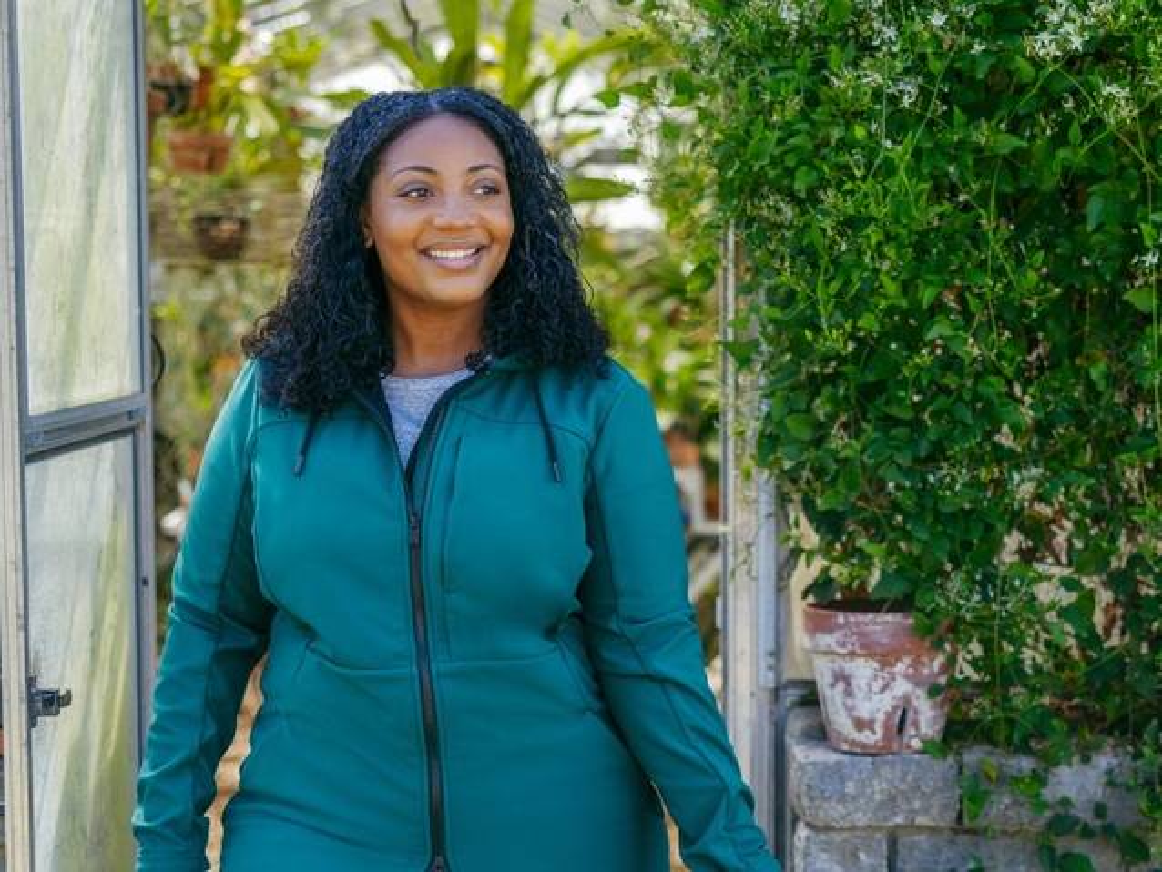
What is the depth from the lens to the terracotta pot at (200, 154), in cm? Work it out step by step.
Edges: (167, 149), (232, 149)
True size parallel to the image plane ≈ 22.3 cm
Size in pixels = 232 − 167 = 65 px
Focal length ≈ 1820 px
Depth = focal length × true size ÷ size in pixels = 1820 × 22.3 ÷ 65 = 624.4 cm
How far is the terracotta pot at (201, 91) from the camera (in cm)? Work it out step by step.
Edges: (207, 65), (196, 111)
True size parallel to the image plane ≈ 16.5 cm
Size in pixels = √((207 − 196)² + (111 − 65)²) = 47 px
Depth = focal length × true size ÷ size in pixels = 1820 × 16.5 ÷ 47 = 638.9 cm
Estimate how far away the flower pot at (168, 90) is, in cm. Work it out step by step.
Edges: (170, 62), (170, 115)
True size parallel to the image plane ≈ 18.2 cm
Size in pixels = 115 − 62 = 53 px
Depth = focal length × true size ÷ size in pixels = 1820 × 18.2 ÷ 53 = 625.0 cm
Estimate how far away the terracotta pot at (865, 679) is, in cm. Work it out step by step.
Edges: (874, 612), (874, 754)
True size parallel to the image plane ≈ 21.7 cm
Size in pixels = 754 − 612 = 142 px
Depth = focal length × true size ÷ size in pixels = 1820 × 21.7 ÷ 142 = 278.1 cm
